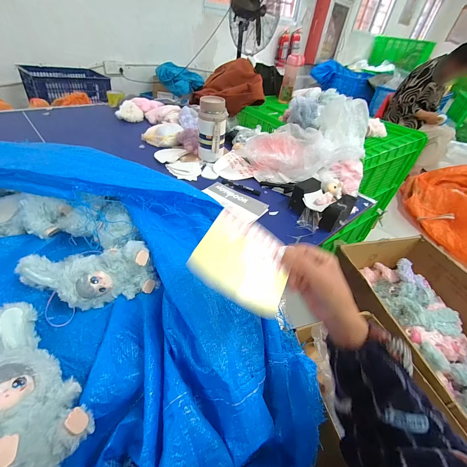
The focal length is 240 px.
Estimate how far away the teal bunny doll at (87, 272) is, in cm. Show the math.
Opposite edges: (21, 282), (153, 264)
True span ~ 23.4 cm
Span in the image = sqrt((153 - 21)**2 + (282 - 264)**2) = 133 px
Depth = focal length * true span / span in the image = 240 * 23.4 / 133 = 42.2 cm
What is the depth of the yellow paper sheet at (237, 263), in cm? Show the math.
Opposite edges: (197, 244), (282, 297)
True span ~ 12.9 cm
Span in the image = sqrt((282 - 197)**2 + (297 - 244)**2) = 100 px
Depth = focal length * true span / span in the image = 240 * 12.9 / 100 = 31.0 cm
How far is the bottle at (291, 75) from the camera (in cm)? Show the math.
Opposite edges: (298, 53), (281, 103)
True span ~ 27.5 cm
Span in the image = sqrt((298 - 281)**2 + (103 - 53)**2) = 53 px
Depth = focal length * true span / span in the image = 240 * 27.5 / 53 = 124.5 cm
